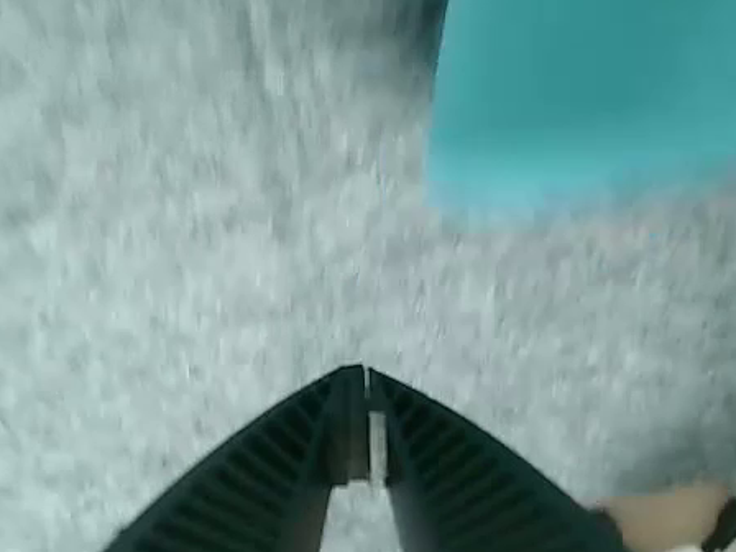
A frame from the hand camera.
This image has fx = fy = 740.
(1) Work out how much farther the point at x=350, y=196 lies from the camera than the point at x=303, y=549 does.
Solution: 82 millimeters.
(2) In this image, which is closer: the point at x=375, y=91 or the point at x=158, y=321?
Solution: The point at x=375, y=91.
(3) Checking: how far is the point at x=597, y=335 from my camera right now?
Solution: 200 millimeters.
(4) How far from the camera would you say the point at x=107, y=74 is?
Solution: 170 millimeters.
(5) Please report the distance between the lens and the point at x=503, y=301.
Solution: 196 millimeters.
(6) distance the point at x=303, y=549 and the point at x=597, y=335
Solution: 124 millimeters.
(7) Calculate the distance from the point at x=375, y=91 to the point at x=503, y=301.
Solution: 65 millimeters.
